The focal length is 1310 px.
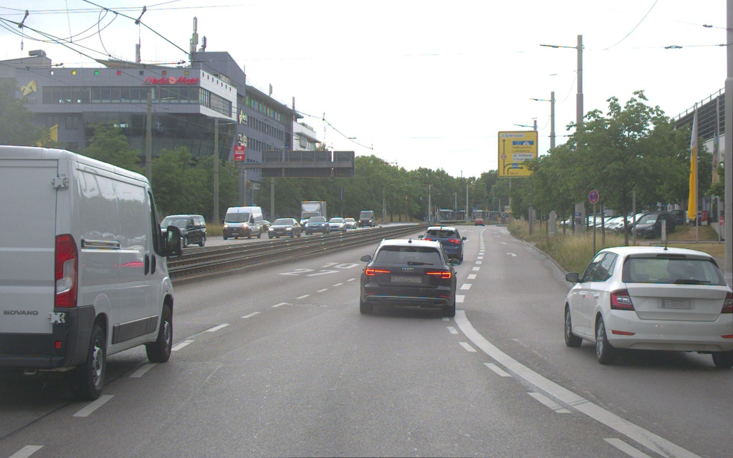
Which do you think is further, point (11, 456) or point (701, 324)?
point (701, 324)

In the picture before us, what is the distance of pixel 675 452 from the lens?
32.3 ft

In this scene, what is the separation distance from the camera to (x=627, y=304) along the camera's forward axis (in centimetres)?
1516

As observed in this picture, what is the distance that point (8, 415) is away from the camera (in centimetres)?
1125

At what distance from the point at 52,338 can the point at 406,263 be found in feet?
44.1

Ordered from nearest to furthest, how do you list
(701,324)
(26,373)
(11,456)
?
(11,456), (26,373), (701,324)

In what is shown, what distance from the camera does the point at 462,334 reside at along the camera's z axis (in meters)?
21.7

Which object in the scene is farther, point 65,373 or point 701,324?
point 701,324

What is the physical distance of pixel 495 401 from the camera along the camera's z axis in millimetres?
12786

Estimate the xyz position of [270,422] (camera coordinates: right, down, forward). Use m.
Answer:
(-0.80, 1.68, 11.19)

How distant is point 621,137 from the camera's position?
4246cm

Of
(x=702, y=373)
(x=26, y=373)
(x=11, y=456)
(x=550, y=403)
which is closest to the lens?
(x=11, y=456)

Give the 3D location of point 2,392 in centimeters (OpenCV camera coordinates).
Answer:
(-294, 136, 1064)

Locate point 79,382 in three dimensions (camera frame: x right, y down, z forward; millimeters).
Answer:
(-2298, 1269, 10577)

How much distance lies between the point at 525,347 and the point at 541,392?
583cm

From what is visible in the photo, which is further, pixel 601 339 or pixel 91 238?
pixel 601 339

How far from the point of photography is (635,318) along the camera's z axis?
1488cm

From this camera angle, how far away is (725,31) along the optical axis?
2932 centimetres

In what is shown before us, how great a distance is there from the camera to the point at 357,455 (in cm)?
954

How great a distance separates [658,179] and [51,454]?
34051 millimetres

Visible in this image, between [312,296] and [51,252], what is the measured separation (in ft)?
69.4

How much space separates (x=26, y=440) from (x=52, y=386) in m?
0.45

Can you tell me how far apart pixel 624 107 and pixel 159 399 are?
32.5 metres
